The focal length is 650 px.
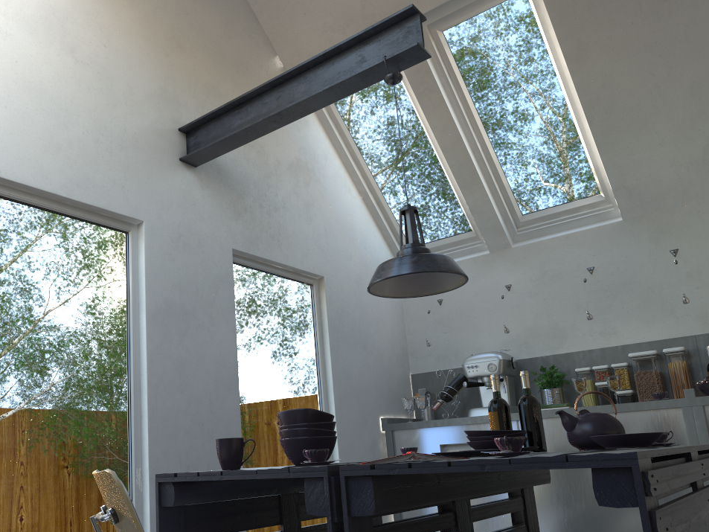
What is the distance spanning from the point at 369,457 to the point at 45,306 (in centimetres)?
271

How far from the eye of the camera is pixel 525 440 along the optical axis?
254cm

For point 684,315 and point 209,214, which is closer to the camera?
point 209,214

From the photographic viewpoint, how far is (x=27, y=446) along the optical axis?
2.67m

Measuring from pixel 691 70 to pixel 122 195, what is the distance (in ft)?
11.3

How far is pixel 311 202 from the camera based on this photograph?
4.91m

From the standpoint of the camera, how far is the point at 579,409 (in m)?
4.27

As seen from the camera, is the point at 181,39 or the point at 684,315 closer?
the point at 181,39

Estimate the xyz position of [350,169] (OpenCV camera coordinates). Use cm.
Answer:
(-3, -79, 548)

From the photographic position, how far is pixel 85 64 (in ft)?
11.1

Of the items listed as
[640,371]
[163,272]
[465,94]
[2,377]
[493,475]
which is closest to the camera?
[493,475]

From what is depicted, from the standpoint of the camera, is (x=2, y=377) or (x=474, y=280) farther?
(x=474, y=280)

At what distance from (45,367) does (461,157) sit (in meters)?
3.36

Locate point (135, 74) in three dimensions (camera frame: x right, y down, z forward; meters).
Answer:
(-1.24, -1.09, 3.67)

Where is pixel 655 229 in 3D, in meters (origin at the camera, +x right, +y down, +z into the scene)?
(2.05, -0.24, 4.81)

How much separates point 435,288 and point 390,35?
1208 millimetres

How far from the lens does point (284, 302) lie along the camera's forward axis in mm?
4470

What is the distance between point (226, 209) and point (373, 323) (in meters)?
1.74

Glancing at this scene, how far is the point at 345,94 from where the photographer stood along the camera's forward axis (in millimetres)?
3344

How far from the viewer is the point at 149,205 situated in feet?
11.6

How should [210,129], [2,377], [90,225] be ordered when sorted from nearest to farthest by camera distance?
[2,377] → [90,225] → [210,129]

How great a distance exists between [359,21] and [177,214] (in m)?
2.00

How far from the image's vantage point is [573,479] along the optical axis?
4.23 metres
